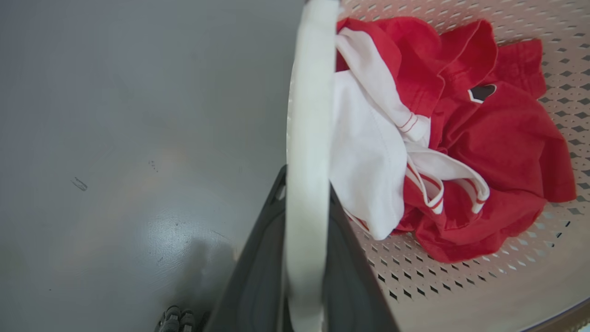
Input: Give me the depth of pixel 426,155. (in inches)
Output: Maybe 5.5 in.
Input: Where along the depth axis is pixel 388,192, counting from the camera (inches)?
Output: It's about 5.3 in away.
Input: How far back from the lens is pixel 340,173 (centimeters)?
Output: I'd estimate 13.5 cm.
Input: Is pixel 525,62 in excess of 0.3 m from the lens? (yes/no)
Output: no
